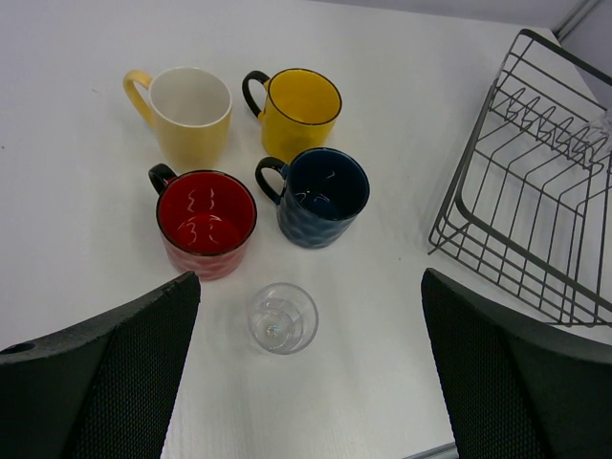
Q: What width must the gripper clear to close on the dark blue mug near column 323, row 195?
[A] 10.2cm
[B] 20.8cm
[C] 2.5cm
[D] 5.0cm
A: A
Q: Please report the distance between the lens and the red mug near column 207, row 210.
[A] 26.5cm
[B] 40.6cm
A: B
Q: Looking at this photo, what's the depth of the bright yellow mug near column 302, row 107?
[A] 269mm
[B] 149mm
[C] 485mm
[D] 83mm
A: C
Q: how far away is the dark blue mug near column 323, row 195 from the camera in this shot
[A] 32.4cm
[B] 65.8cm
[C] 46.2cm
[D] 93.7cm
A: C
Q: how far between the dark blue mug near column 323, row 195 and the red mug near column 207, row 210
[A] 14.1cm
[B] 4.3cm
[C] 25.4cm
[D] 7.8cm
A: A
